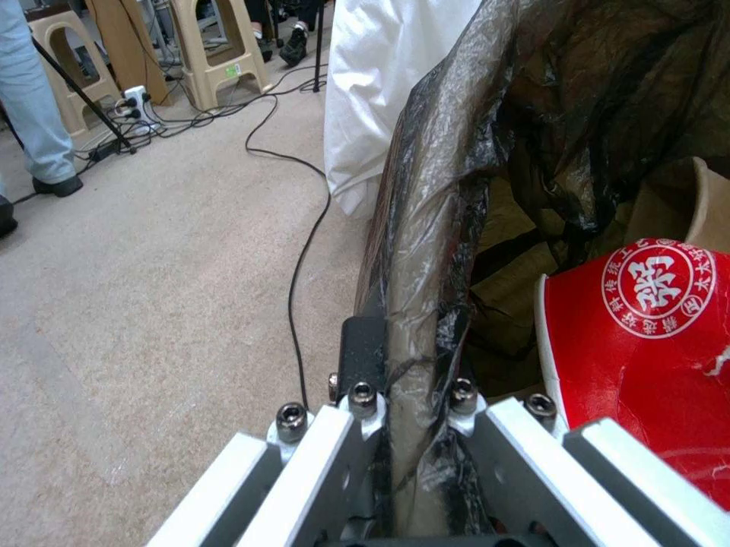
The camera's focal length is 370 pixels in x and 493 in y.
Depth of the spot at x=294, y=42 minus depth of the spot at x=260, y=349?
1253mm
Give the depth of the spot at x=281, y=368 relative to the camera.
599mm
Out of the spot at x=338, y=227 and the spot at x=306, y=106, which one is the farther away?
the spot at x=306, y=106
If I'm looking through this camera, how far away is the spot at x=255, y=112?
1492mm
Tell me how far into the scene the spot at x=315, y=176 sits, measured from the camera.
1017mm
